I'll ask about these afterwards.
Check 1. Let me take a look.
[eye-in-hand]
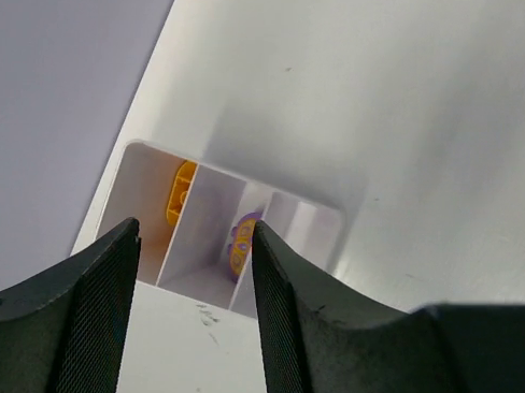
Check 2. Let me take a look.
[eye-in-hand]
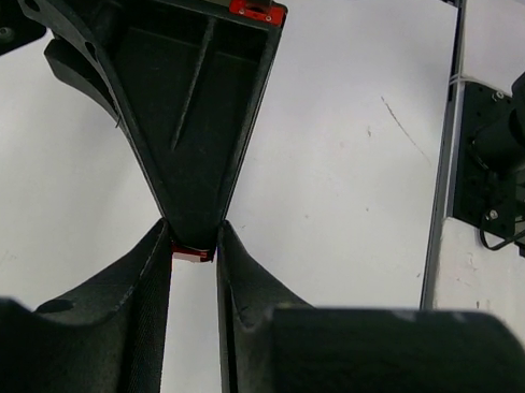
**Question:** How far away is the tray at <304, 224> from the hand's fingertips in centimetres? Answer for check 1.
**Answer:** 23.9cm

